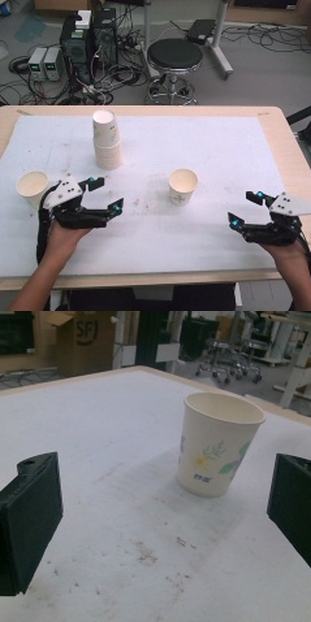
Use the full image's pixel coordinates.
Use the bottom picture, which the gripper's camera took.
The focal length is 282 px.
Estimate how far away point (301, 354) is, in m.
2.248
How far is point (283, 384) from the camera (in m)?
3.404
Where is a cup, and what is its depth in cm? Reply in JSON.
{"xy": [218, 450], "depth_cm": 23.1}
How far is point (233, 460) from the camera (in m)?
0.241
